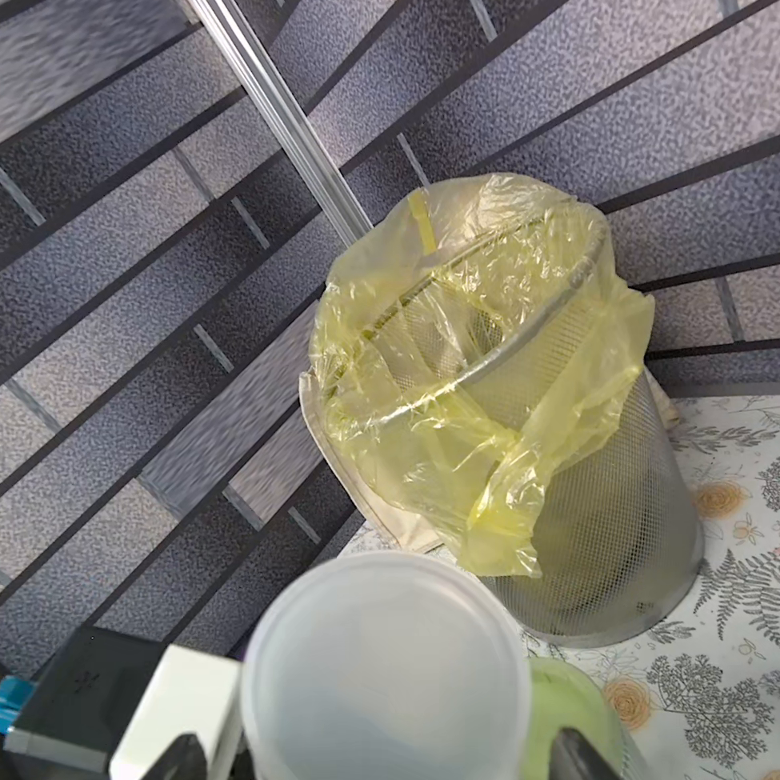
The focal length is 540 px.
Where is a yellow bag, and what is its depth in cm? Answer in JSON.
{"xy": [482, 328], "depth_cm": 50.3}
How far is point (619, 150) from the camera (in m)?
0.514
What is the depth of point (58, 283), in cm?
61.8
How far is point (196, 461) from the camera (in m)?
0.717
